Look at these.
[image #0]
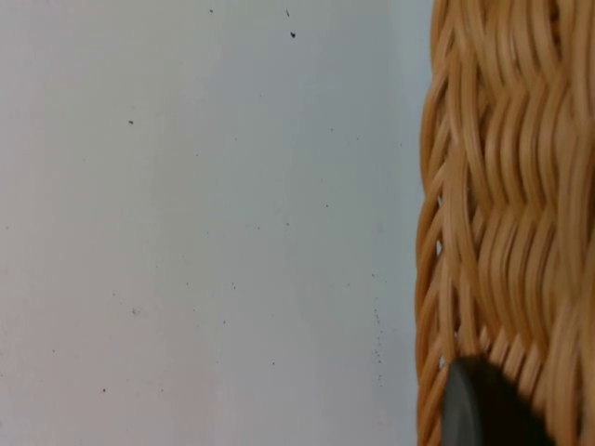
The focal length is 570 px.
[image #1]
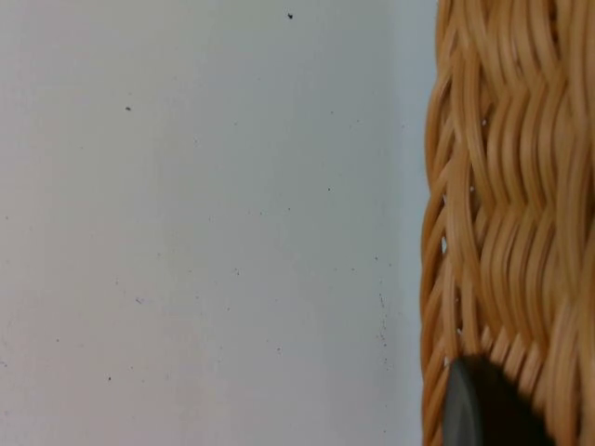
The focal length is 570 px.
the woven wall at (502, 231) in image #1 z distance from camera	4.1 inches
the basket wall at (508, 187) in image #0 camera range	4.0 inches
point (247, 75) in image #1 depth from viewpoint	11.1 inches
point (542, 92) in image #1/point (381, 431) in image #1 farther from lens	Point (381, 431) in image #1
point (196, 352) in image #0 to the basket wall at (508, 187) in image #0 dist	7.9 inches
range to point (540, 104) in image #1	3.9 inches
